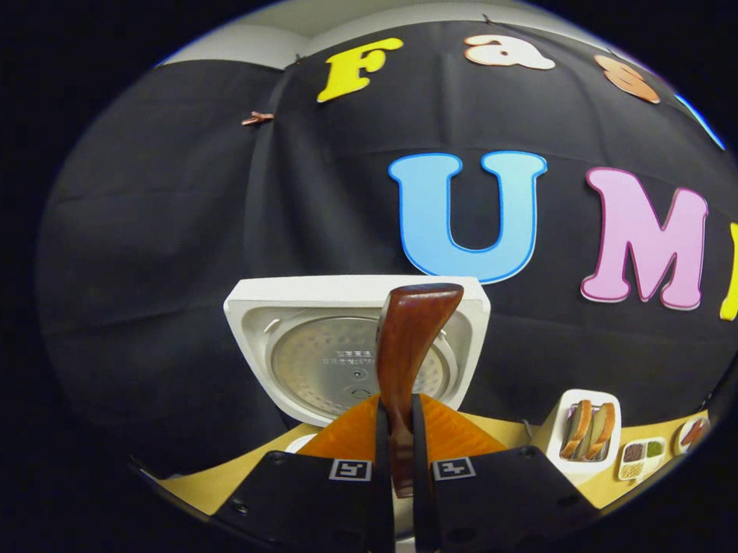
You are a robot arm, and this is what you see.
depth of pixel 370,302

17.9 centimetres.

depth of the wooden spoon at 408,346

9.5 centimetres.

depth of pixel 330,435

8.4 centimetres.

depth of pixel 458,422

8.8 centimetres.

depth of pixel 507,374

46.2 centimetres.

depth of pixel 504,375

46.7 centimetres.

